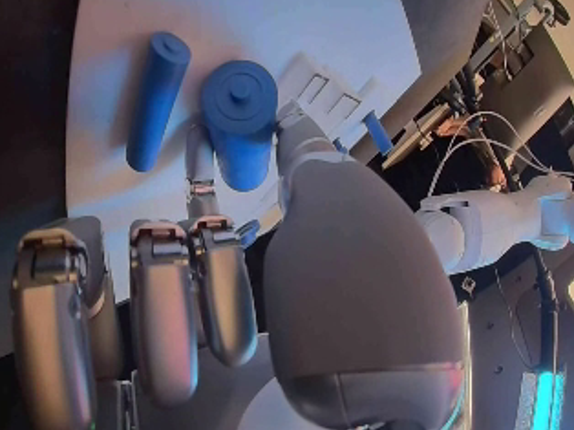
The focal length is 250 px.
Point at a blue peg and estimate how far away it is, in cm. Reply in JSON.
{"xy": [158, 99], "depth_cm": 7.8}
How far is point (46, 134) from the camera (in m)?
0.08
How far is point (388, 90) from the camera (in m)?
0.26
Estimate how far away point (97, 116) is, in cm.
8.4
